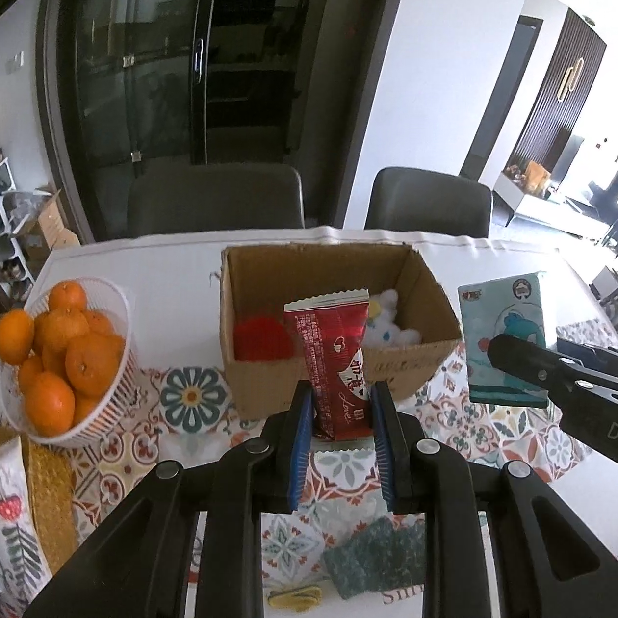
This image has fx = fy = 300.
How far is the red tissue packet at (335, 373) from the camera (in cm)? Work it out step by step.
Real span ≈ 5.9 cm
Edges: (325, 294), (344, 440)
Span in the image = √((344 − 325)² + (440 − 294)²) = 147 px
Depth = focal length × real span ÷ span in the image = 300 × 5.9 ÷ 147 = 12.0 cm
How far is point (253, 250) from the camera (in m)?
0.32
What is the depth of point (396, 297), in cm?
39.5
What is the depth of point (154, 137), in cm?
103.7
